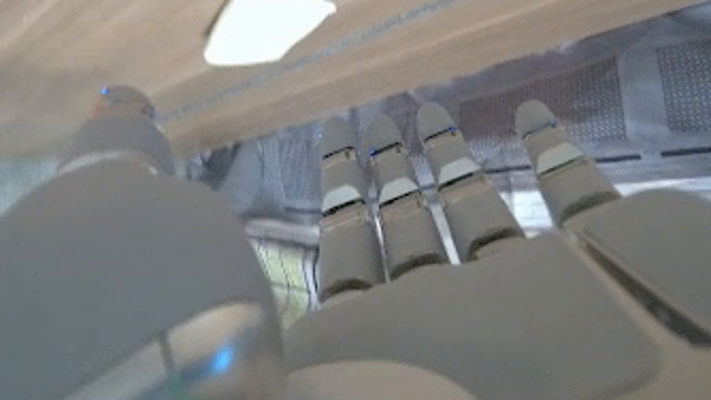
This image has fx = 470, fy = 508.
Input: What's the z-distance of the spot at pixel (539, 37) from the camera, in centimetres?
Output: 56.4 centimetres, roughly.
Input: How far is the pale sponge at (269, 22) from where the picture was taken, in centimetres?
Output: It's 37.6 centimetres away.
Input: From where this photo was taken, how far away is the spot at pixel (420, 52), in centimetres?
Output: 55.8 centimetres or so.
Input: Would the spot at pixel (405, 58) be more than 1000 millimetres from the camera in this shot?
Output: No.
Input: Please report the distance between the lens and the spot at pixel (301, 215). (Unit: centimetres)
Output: 88.2 centimetres.
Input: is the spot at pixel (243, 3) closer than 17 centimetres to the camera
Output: No.
